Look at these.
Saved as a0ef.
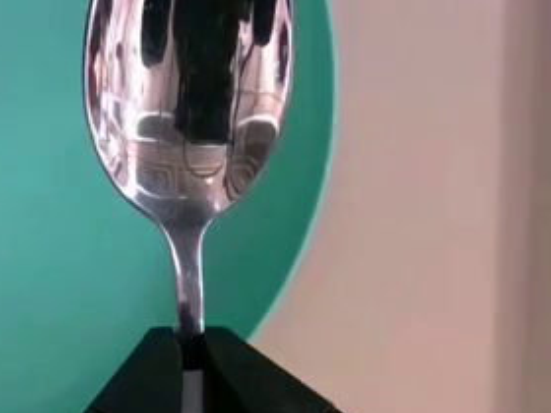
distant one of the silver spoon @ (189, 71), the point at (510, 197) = The point at (510, 197)
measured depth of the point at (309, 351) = 9.1 inches
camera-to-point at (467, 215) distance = 10.0 inches
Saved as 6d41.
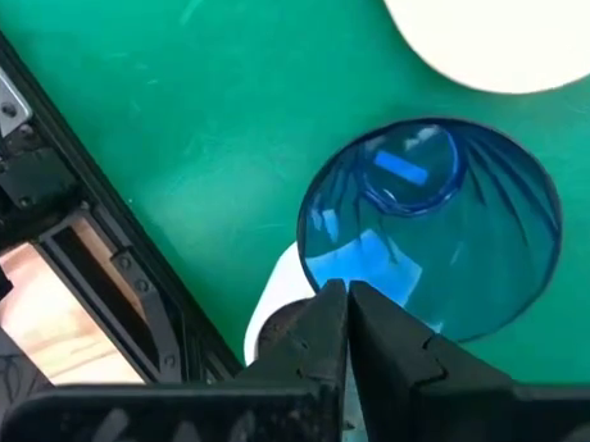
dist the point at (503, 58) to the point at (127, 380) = 13.8 inches
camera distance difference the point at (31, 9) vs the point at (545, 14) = 2.1 inches
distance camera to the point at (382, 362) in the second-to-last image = 9.5 inches
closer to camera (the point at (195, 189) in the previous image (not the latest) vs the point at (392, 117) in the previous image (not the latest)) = The point at (195, 189) in the previous image (not the latest)
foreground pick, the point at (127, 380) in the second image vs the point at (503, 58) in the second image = The point at (503, 58) in the second image
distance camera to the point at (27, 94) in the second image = 10.2 inches
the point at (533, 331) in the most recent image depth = 10.8 inches
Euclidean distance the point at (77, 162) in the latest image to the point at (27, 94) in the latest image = 1.9 inches
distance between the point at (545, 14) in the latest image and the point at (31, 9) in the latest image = 11.3 inches
